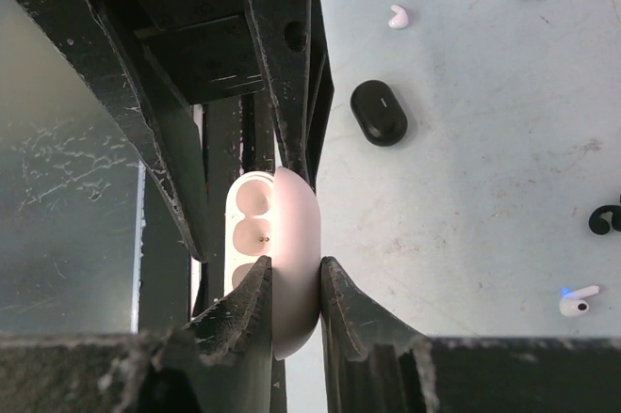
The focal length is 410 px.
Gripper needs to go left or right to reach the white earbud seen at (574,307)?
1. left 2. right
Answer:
2. right
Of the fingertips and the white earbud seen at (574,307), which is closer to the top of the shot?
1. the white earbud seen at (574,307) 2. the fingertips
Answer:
2. the fingertips
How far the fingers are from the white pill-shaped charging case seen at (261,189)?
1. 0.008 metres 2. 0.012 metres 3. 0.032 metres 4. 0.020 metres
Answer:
3. 0.032 metres
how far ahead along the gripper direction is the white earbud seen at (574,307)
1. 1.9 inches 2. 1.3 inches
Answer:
1. 1.9 inches
